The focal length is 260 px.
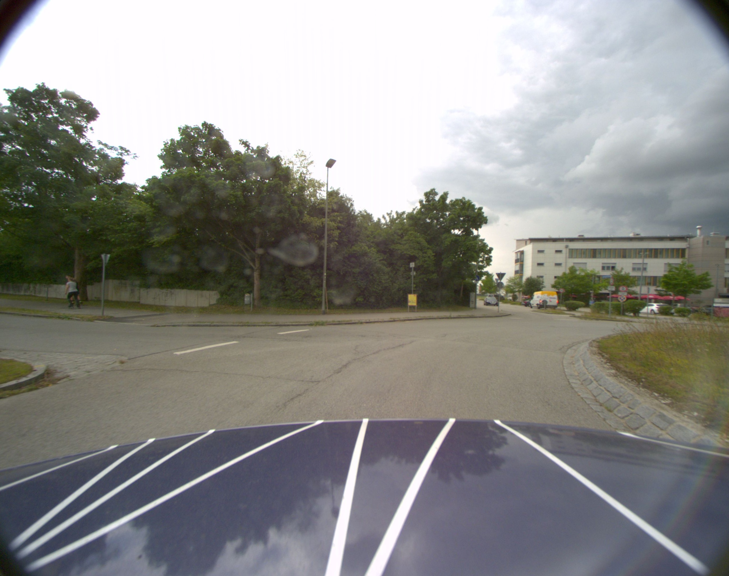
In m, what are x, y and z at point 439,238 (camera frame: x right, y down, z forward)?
(5.67, -4.02, 19.65)

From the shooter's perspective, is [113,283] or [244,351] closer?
[244,351]

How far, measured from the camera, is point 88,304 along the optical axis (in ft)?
55.7

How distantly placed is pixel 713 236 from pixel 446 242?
219 feet

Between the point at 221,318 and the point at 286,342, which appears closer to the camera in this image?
the point at 286,342

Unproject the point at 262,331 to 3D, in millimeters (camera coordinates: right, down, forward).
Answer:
(-3955, 1558, 9794)

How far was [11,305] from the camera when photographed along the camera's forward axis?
15515 mm

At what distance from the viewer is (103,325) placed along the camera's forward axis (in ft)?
33.8

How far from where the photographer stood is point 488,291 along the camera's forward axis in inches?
2874

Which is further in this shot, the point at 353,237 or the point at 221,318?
the point at 353,237

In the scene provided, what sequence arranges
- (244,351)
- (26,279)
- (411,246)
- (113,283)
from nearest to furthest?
(244,351) → (411,246) → (113,283) → (26,279)

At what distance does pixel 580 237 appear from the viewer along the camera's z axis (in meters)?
55.5

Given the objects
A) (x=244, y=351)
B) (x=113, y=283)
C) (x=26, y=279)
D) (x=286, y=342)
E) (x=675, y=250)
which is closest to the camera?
(x=244, y=351)

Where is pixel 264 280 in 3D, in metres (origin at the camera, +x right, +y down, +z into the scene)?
(-6.27, -0.64, 15.82)

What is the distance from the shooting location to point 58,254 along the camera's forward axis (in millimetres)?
20511

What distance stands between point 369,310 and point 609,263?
207 feet

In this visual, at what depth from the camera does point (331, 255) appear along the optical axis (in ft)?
56.3

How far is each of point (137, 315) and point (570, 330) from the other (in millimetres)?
21155

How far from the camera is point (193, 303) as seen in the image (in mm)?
16922

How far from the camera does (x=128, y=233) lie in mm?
14316

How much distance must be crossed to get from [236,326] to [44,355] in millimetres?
4989

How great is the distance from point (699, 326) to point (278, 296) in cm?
1784

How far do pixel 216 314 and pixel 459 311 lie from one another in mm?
17499
